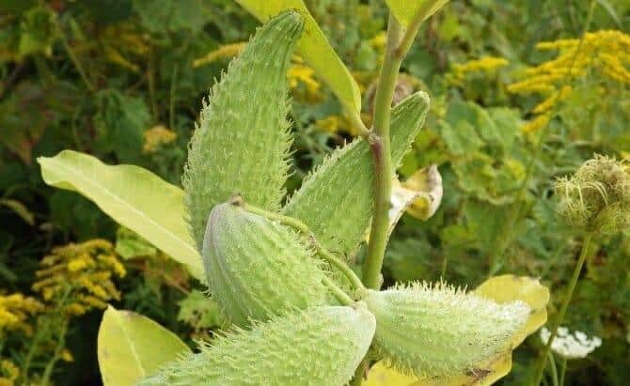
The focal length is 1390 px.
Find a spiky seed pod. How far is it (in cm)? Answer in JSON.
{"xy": [244, 128], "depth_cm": 52.7}
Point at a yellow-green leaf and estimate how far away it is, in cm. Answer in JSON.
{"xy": [130, 201], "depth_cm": 68.6}
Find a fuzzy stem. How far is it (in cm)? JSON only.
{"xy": [382, 155], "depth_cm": 55.6}
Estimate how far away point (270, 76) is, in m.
0.53
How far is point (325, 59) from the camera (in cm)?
54.7
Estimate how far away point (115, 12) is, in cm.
101.1
